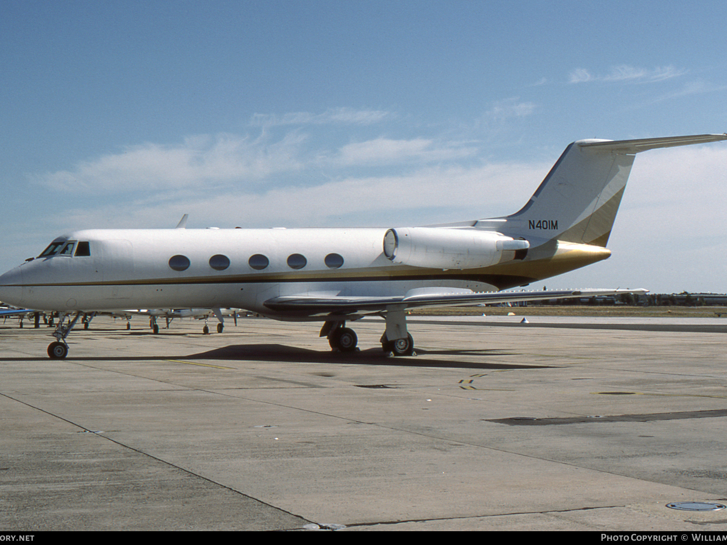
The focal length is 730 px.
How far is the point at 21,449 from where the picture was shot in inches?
293

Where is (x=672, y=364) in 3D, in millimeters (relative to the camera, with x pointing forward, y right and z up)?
(18493, 7806, -2330)

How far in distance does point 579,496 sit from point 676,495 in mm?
766

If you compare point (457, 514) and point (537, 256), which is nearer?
point (457, 514)

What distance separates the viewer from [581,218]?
23.6 m

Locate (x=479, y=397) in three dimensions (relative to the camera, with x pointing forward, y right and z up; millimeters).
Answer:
(12166, 1923, -2074)

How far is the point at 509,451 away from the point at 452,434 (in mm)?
1157

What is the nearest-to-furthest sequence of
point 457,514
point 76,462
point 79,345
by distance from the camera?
point 457,514 → point 76,462 → point 79,345

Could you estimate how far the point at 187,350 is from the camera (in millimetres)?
24548

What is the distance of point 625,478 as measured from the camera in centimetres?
630

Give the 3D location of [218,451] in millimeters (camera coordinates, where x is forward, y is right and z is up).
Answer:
(7434, -1475, -1822)

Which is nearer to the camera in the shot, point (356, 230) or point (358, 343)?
point (356, 230)

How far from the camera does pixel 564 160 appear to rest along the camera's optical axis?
23.5 m

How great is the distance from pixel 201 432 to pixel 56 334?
13.0 meters

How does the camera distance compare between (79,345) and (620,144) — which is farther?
(79,345)

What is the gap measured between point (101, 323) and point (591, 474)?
65.9 m

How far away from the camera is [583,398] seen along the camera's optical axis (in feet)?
39.6

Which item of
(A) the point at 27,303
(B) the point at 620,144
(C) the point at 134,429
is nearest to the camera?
(C) the point at 134,429

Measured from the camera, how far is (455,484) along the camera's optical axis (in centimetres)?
607

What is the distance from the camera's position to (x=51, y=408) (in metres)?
10.4

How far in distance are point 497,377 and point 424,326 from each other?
109ft

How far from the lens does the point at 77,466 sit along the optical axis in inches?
261

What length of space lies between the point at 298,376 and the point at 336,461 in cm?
866
